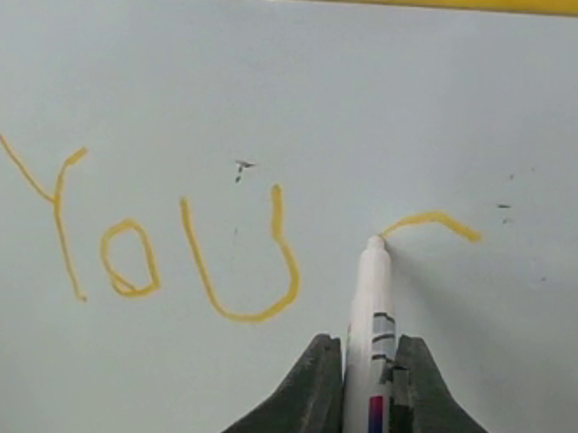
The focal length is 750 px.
Question: Distance, pixel 240,91 to pixel 241,178 in centimeters?
Answer: 2.3 centimetres

Question: I'd like the distance from the camera to pixel 168,393. (Unit: centimeters)
Answer: 24.7 centimetres

Question: What is the depth value of pixel 240,91 in centimeters?
Answer: 19.9 centimetres

Question: Please tell me the depth of pixel 435,138 as seen from the camera. (Unit: centimeters)
Answer: 17.6 centimetres

Question: Can you tell how far pixel 418,226 is from the camera in centimeters?
Answer: 18.5 centimetres

Question: Determine whether pixel 30,372 or pixel 433,402 is closer to the camera.
Answer: pixel 433,402

Question: Compute the norm of the vector from pixel 168,393 to pixel 30,372. (Unit: centimeters)
Answer: 6.0 centimetres

Question: Distance of pixel 418,226 relative to pixel 435,138 in centimeters?
Answer: 2.3 centimetres

